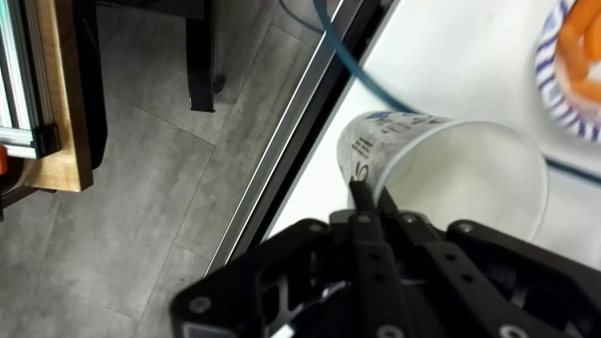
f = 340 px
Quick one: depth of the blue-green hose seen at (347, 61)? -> approx. 0.287m
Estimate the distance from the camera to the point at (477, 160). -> approx. 0.199m
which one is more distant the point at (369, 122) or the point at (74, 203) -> the point at (74, 203)
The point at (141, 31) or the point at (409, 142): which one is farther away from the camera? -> the point at (141, 31)
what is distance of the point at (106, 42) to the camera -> approx. 1.145m
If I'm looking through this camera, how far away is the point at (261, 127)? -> approx. 1.220m
